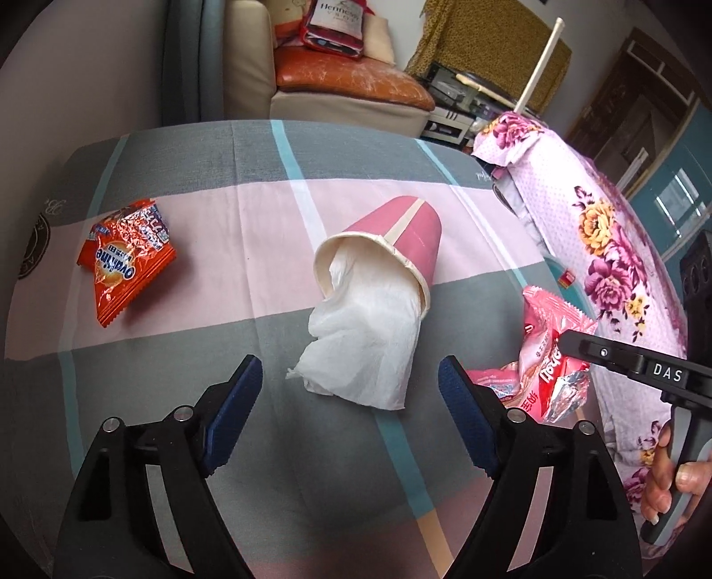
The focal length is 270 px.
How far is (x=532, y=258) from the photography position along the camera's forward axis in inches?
11.47

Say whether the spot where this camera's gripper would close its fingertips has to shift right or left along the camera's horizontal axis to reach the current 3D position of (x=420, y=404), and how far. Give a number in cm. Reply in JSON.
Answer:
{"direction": "right", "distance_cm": 4.8}

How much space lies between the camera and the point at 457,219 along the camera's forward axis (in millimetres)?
280

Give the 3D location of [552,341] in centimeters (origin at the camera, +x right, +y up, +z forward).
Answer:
(14.5, -3.7, 15.2)

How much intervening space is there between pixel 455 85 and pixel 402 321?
1888 mm

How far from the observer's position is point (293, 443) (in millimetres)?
135

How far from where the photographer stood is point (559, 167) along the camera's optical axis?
0.468 meters

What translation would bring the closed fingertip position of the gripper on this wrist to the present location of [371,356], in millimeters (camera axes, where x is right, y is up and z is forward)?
(12, 1, 5)

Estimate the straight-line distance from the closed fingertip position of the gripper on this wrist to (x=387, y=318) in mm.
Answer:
31

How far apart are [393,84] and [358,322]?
41.34 inches

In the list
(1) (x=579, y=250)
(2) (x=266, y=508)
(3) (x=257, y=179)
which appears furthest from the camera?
(1) (x=579, y=250)

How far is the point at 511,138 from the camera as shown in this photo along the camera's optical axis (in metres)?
0.572

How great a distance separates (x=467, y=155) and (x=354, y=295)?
1.297 feet

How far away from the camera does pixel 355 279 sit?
5.95 inches

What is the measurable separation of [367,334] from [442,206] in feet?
0.685

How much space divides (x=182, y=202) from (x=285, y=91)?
0.778 meters

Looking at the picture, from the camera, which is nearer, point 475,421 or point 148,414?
point 475,421

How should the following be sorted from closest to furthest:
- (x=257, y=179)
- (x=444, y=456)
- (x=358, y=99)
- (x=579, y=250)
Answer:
(x=444, y=456) < (x=257, y=179) < (x=579, y=250) < (x=358, y=99)

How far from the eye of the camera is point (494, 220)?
0.307 metres

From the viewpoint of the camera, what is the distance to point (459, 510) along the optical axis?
5.12 inches

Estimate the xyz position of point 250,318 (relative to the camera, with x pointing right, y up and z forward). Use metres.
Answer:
(-0.063, -0.019, 0.167)

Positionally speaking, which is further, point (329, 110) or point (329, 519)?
point (329, 110)

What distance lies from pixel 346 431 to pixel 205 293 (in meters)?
0.127

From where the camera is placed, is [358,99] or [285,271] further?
[358,99]

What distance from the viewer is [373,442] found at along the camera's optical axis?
14.7 centimetres

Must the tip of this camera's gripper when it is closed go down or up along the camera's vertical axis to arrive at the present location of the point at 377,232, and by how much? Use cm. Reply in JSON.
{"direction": "up", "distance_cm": 6.5}

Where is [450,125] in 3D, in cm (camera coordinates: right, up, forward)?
(56.1, 90.1, 122.7)
